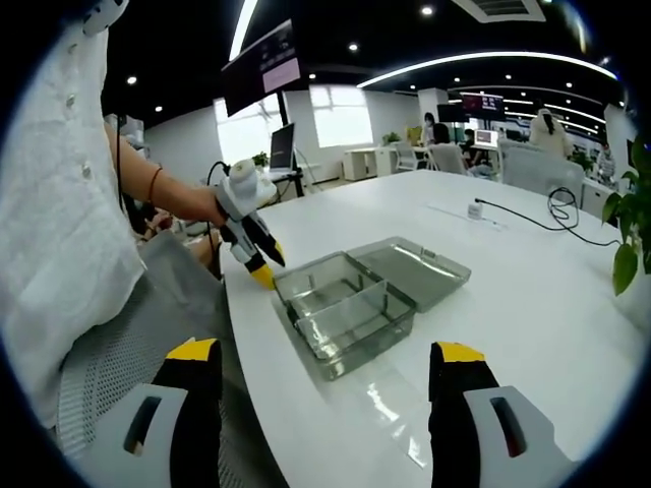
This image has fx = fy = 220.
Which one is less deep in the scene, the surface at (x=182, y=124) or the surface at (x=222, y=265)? The surface at (x=222, y=265).
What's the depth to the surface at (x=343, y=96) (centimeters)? 475.2 cm.
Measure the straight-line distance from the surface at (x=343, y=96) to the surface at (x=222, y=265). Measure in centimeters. 602.5 cm.
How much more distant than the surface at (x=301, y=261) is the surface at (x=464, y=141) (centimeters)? 249.9 cm.
